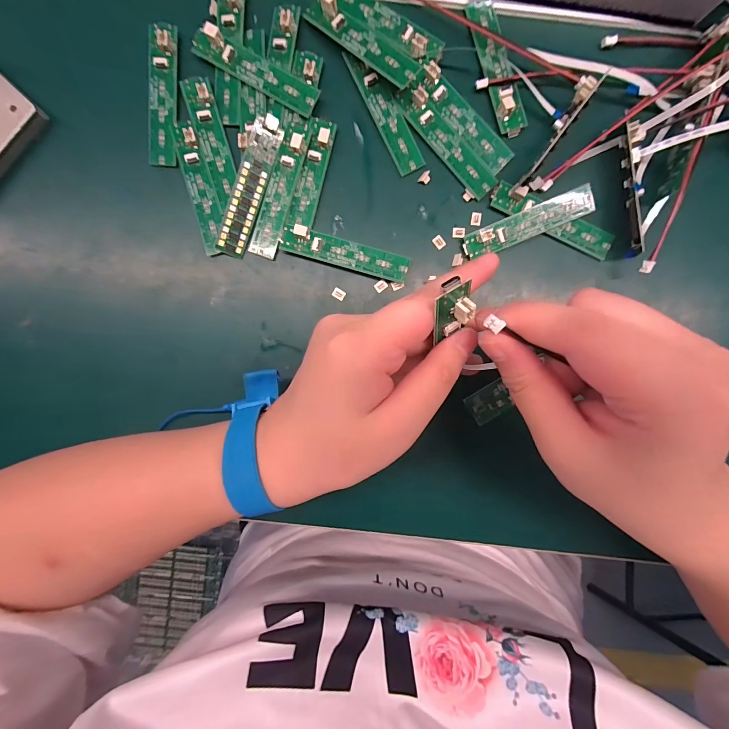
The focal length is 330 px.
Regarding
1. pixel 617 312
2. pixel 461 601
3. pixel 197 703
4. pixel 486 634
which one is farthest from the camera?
pixel 461 601

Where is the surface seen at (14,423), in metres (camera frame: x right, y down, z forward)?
(-0.240, 0.041, 0.228)

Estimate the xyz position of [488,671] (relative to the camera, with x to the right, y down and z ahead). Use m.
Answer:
(0.059, 0.145, 0.157)

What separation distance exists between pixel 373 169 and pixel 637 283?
191 millimetres

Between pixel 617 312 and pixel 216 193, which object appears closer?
pixel 617 312

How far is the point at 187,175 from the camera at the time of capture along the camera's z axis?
0.701ft

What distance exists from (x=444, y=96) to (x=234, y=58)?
0.132m

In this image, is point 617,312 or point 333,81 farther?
point 333,81

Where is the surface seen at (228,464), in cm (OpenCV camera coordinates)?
(-6.5, 4.8, 16.0)

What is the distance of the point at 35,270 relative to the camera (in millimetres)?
218

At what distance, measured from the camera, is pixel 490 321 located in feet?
0.428

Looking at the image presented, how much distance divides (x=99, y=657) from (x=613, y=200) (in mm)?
411

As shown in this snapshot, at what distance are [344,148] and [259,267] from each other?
9.5 cm

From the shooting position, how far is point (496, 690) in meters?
0.158

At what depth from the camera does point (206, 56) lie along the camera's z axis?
207mm

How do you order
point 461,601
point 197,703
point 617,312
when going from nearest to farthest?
1. point 617,312
2. point 197,703
3. point 461,601

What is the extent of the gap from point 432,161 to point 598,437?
0.617 ft

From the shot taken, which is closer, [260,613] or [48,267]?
[260,613]

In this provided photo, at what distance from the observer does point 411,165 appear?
21.5 cm

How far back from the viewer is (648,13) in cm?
20.9

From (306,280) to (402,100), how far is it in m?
0.128

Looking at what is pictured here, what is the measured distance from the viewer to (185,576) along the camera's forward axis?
0.592m

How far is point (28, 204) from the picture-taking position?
0.213 metres
